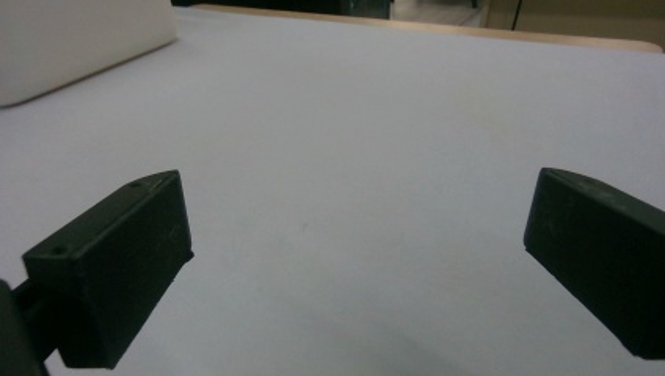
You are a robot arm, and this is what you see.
Pick the nearer of the surface at x=137, y=108 and the surface at x=327, y=337. the surface at x=327, y=337
Would you say the surface at x=39, y=130 is behind the surface at x=344, y=336, depth-wise, from the camera's view? yes
Is the distance from the camera to the surface at x=512, y=182 smaller than the distance from the camera to the surface at x=181, y=104? yes
Give me the depth of the surface at x=135, y=242. 2.7 in
Say how far the surface at x=344, y=336 is from the surface at x=137, y=108. 11.5 in
Report the point-to-point distance between the surface at x=327, y=337 and the surface at x=181, y=104. 10.5 in
